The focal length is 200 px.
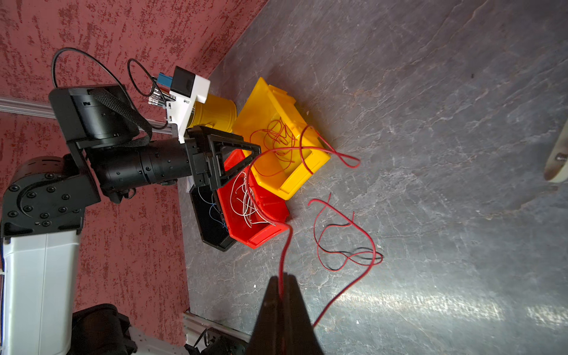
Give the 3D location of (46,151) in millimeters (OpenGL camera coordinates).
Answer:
(-740, 64, -629)

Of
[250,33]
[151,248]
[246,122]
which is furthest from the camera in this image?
[151,248]

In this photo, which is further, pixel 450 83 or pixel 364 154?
pixel 364 154

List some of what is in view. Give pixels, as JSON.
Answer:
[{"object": "red cable", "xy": [284, 252]}]

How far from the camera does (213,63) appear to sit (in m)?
0.641

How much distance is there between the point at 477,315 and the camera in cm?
23.1

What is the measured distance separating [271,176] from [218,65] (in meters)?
0.417

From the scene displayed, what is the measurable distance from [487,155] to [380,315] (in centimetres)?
24.5

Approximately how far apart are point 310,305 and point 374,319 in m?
0.121

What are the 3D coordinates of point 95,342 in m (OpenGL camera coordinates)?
(-0.269, -0.229, -0.290)

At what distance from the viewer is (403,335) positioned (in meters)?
0.280

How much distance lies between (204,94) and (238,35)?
1.278ft

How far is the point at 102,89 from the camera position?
22.1cm

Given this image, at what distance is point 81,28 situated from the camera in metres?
0.454

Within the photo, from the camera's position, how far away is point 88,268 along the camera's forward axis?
0.629 meters

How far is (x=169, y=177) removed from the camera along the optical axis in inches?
11.07

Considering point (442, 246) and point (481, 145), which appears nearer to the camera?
point (481, 145)

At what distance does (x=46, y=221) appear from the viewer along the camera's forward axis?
0.699 ft
